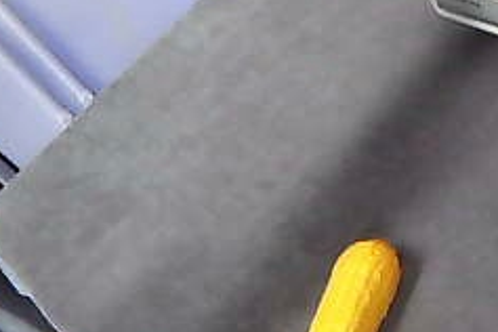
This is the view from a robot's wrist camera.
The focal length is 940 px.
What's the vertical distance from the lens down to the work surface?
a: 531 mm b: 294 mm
a: 531 mm
